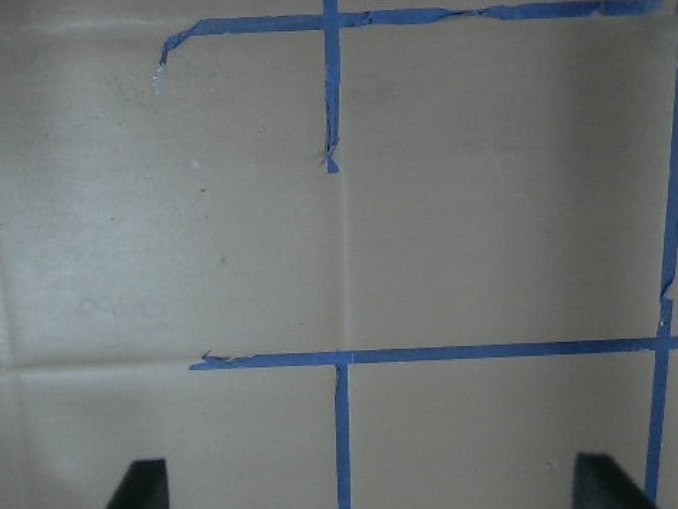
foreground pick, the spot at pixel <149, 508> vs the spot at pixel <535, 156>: spot at pixel <149, 508>
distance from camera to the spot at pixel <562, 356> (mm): 504
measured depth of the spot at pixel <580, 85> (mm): 453
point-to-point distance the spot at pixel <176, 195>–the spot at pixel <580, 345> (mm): 314
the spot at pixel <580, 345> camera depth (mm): 502
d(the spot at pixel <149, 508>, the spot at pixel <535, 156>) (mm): 394
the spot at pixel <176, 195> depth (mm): 462
